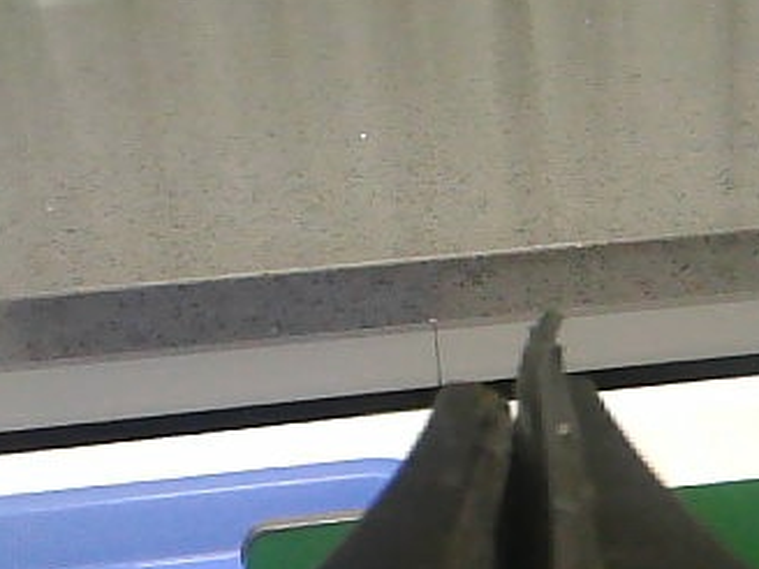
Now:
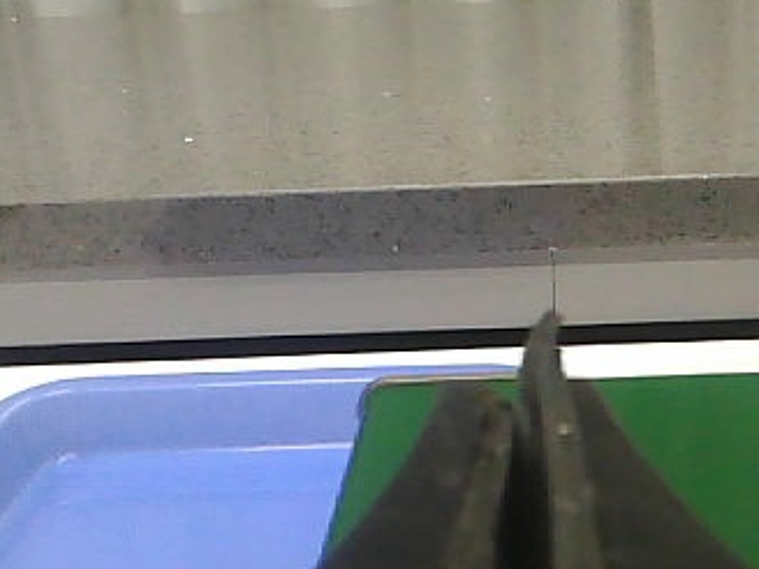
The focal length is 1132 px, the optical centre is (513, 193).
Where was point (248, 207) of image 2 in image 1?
[118, 300]
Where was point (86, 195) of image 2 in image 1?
out of view
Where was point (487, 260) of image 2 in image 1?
[368, 333]
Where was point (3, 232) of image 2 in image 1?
out of view
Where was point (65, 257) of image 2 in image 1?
out of view
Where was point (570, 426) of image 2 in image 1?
on the gripper
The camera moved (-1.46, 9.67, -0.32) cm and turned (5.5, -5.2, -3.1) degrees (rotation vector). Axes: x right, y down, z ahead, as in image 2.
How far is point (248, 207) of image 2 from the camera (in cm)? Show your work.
In image 1: (118, 300)
Lens distortion: small
With the camera's turn undone = (118, 300) rotated by (-5.5, 5.2, 3.1) degrees = (218, 388)
Disparity in y = 388 - 207 = 181 px
Pixels from centre = 388 - 193 = 195 px
Depth = (focal length * move down - pixels from centre * move ahead) / disparity = (1132 * 9.67 - 195 * (-0.32)) / 181 = (10946.44 - (-62.4)) / 181 = 11008.84 / 181 = 60.8 cm
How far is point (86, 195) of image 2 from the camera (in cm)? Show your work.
In image 1: out of view, so can't triangulate
Estimated depth ~ 61.8 cm
